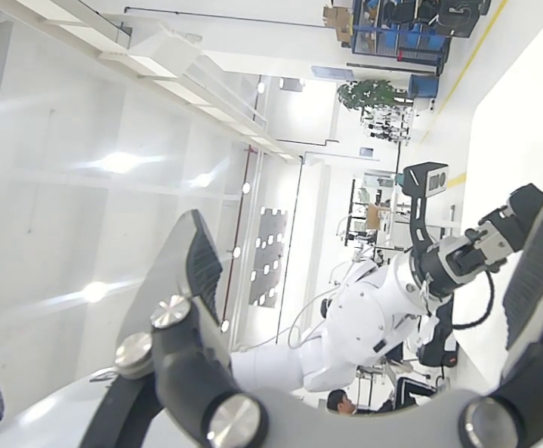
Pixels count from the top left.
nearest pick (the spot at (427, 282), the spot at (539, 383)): the spot at (539, 383)
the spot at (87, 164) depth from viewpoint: 4.82 meters
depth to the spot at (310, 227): 6.89 meters
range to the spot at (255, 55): 4.79 meters
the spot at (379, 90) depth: 5.37 meters
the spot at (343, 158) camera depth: 6.42 meters
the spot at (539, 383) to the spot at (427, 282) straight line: 0.31 meters
